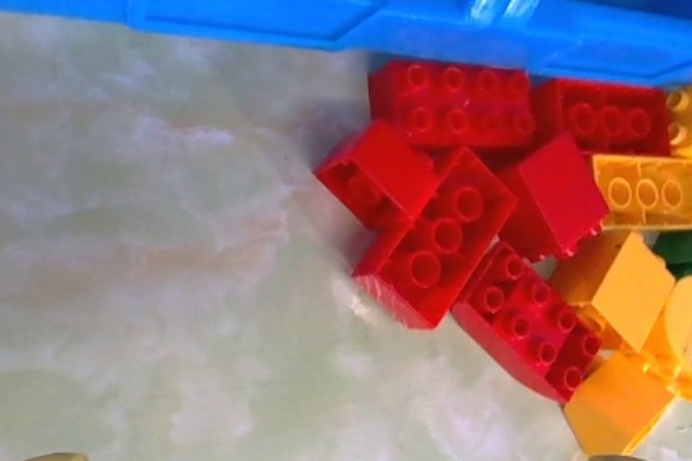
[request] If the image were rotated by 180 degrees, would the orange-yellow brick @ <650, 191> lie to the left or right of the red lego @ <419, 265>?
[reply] Left
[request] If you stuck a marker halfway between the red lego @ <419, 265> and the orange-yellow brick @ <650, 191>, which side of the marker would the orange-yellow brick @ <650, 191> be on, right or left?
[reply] Right
